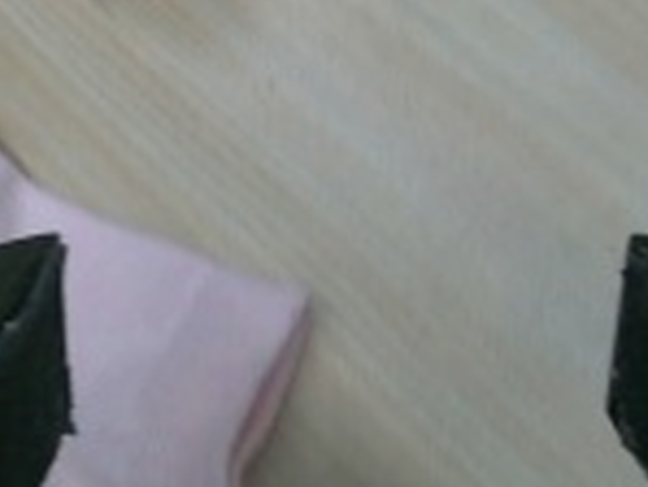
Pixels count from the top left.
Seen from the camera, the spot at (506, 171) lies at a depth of 17.1 centimeters.
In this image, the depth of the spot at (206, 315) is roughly 16.0 centimeters.
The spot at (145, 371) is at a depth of 15.7 centimeters.
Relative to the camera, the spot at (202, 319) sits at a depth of 16.0 centimeters.
